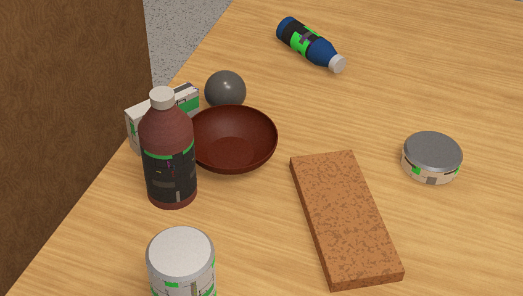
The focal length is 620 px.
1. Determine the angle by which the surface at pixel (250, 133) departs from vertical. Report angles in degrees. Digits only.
58
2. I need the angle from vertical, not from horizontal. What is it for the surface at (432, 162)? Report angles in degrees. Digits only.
90
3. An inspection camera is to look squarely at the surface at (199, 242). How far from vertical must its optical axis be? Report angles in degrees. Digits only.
0
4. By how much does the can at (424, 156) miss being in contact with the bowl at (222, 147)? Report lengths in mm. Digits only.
182
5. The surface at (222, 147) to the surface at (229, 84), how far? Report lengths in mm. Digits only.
96
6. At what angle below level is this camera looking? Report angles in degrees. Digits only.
44
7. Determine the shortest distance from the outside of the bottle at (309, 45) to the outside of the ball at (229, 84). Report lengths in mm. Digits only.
147
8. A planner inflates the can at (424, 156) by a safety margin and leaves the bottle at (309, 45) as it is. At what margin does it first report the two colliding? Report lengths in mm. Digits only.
194
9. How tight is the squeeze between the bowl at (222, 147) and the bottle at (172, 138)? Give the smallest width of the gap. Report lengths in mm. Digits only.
6
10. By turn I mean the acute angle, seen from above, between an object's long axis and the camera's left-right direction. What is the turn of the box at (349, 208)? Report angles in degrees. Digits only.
78
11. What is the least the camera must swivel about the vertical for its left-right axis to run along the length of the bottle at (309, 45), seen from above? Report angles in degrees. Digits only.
51
